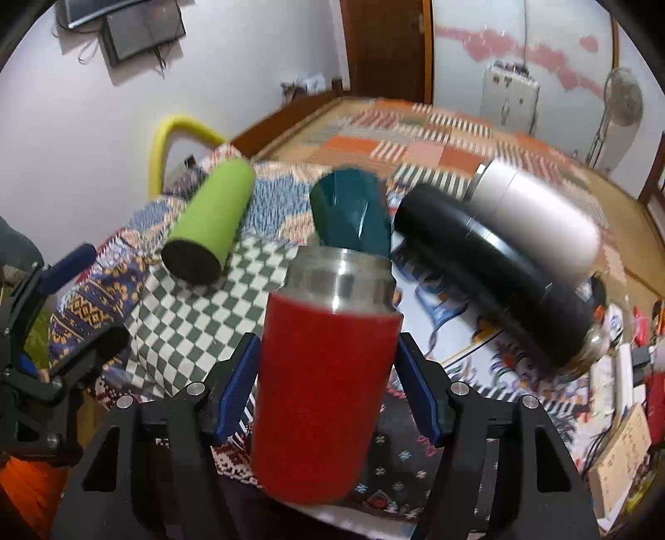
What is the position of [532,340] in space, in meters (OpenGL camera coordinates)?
(0.149, -0.047, -0.136)

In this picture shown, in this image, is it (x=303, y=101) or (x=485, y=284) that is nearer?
(x=485, y=284)

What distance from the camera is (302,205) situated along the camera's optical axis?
30.1 cm

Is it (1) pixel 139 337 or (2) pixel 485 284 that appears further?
(1) pixel 139 337

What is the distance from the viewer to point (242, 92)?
4.057 ft

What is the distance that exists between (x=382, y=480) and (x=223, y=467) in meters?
0.12

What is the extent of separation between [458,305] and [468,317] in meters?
0.01

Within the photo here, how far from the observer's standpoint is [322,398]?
0.09 meters

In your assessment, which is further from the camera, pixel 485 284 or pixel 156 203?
pixel 156 203

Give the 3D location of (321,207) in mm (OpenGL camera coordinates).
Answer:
(-3, 55, -205)

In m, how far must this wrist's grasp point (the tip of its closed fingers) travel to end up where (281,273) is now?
0.12

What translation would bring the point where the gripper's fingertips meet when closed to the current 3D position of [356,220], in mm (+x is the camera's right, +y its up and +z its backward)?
(22, 76, -54)

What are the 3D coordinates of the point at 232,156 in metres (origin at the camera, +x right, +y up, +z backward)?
(-0.269, 0.348, -0.659)

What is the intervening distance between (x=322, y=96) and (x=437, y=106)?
111.7 cm

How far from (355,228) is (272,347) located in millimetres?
114

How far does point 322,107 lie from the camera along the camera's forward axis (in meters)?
1.03

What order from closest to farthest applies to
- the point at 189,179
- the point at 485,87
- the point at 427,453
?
the point at 427,453 < the point at 189,179 < the point at 485,87

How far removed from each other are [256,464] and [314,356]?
0.07m

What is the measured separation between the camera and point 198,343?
19.9cm

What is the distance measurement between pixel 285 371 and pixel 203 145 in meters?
1.48

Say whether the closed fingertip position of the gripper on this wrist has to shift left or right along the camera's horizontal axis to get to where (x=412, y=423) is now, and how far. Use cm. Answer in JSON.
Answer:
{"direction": "right", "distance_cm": 5.6}

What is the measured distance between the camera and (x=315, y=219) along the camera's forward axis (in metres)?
0.22

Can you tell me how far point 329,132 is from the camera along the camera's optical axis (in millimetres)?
848

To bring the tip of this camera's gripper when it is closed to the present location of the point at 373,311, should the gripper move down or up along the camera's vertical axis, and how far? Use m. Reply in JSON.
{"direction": "up", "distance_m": 0.024}

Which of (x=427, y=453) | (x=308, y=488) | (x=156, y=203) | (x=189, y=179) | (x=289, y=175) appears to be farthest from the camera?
(x=189, y=179)

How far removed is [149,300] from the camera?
220 millimetres

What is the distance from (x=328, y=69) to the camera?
1.90 metres
